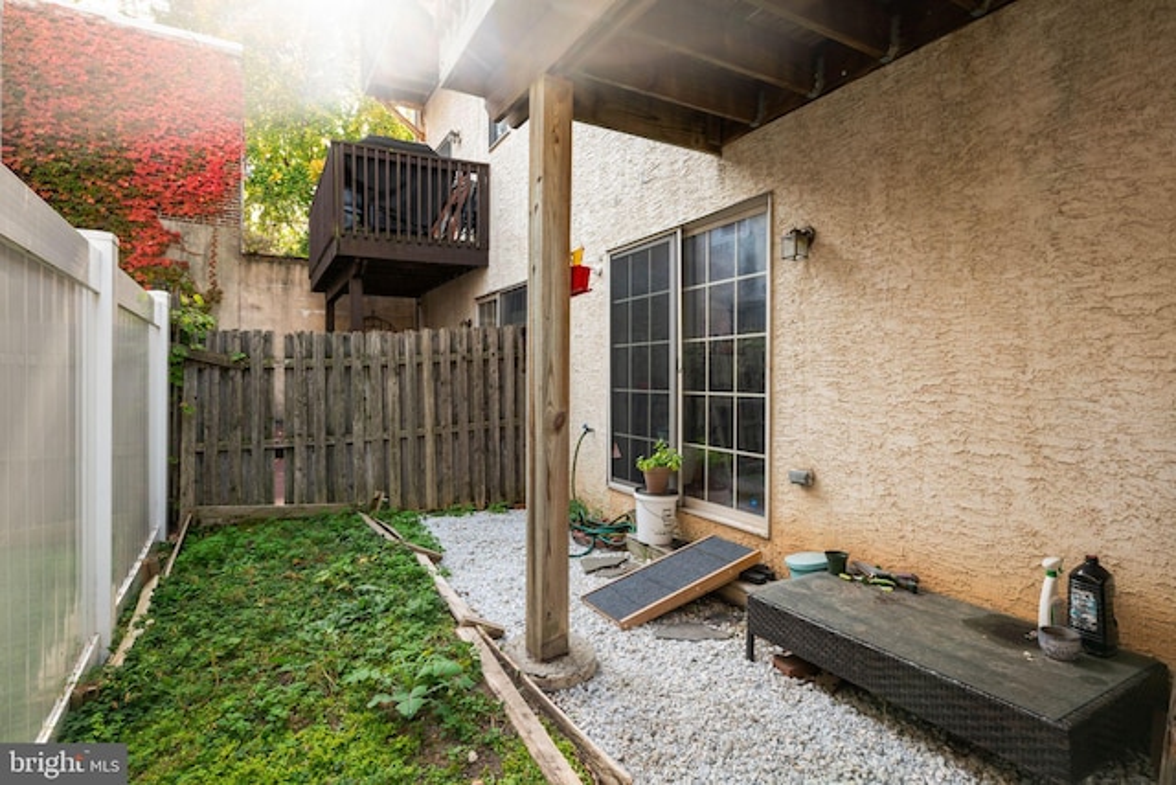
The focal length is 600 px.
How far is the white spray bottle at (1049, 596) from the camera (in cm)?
237.3
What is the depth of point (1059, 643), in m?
2.215
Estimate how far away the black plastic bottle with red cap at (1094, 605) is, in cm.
228.1
